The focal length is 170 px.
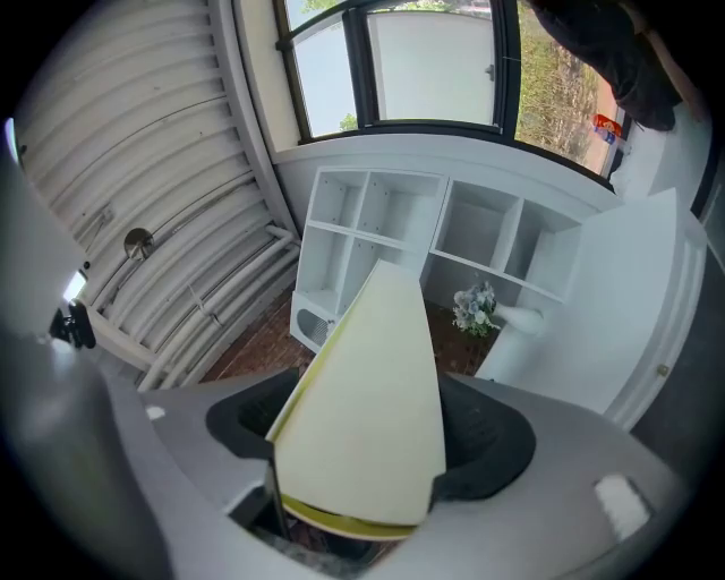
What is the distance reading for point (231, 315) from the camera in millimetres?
1150

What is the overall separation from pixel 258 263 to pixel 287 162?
2.728 ft

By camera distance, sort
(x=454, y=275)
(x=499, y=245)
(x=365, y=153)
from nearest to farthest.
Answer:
(x=499, y=245) < (x=365, y=153) < (x=454, y=275)

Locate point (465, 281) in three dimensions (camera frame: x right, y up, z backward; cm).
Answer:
(64.8, 4.0, -101.9)

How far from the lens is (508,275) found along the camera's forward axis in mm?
450

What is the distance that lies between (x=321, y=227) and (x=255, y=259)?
2.646 feet

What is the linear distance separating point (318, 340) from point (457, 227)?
92.8 centimetres

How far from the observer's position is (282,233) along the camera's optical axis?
145.6cm

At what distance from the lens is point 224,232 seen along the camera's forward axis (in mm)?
1219

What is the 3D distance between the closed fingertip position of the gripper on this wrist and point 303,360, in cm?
120.5

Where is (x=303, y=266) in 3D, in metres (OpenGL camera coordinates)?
(-0.346, 0.116, -0.911)

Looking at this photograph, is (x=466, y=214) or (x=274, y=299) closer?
(x=466, y=214)

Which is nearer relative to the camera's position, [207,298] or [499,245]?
[499,245]

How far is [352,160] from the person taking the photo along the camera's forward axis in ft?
2.735

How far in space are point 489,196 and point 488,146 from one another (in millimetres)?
235

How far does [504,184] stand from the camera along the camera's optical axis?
0.520m

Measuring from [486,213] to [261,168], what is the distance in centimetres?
160.4

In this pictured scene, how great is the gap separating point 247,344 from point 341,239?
1178 mm

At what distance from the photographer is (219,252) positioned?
1221 millimetres

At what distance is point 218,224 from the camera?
1.130 metres

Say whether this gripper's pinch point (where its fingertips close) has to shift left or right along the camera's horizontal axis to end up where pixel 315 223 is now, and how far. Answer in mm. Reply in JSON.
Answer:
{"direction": "left", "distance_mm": 240}

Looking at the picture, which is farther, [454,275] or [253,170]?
[253,170]

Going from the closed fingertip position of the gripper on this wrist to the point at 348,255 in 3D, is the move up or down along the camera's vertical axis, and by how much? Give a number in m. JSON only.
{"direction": "up", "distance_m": 0.192}

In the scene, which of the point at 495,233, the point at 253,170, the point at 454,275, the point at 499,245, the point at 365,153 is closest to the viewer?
the point at 499,245

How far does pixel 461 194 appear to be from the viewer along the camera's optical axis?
57.2cm

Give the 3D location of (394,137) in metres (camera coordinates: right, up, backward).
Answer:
(0.137, 0.701, -0.639)

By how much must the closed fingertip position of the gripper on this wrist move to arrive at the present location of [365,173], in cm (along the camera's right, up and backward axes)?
(0.6, 54.5, -55.2)
